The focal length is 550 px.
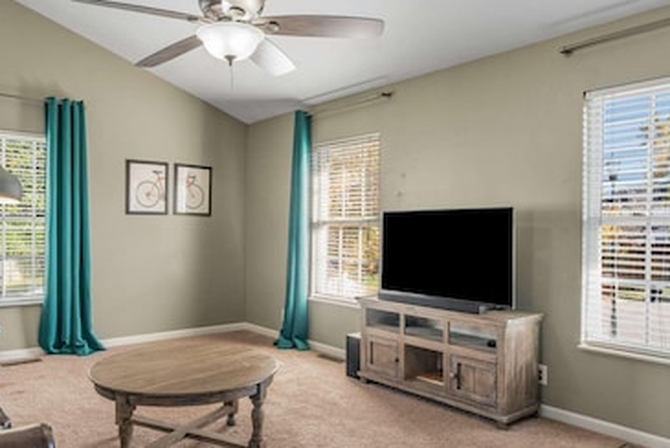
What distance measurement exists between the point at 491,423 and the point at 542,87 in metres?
2.25

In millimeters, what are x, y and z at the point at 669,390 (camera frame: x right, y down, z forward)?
(1864, 946, 3331)

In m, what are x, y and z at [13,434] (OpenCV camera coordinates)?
(-0.85, 0.56, 1.36)

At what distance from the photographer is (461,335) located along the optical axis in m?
4.10

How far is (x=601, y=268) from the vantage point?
367 cm

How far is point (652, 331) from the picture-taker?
11.3 ft

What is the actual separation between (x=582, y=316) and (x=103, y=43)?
473 cm

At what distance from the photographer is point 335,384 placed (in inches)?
172

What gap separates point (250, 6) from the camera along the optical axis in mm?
2233

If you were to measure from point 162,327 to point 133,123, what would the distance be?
2175mm

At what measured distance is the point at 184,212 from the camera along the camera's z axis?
5.96 m

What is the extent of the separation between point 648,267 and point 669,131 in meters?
0.79

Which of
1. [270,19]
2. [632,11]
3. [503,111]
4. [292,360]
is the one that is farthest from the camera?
[292,360]

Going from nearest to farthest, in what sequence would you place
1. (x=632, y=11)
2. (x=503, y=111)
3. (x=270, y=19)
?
1. (x=270, y=19)
2. (x=632, y=11)
3. (x=503, y=111)

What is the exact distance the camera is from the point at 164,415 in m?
3.50

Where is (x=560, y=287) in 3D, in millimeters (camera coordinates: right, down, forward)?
(1451, 420, 3790)

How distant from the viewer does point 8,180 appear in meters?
3.41

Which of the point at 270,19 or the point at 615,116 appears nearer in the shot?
the point at 270,19

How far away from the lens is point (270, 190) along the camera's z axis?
20.2 ft

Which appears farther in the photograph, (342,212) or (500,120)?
(342,212)

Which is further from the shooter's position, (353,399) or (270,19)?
(353,399)

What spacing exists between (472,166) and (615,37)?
1.19 meters

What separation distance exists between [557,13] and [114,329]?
4646 millimetres
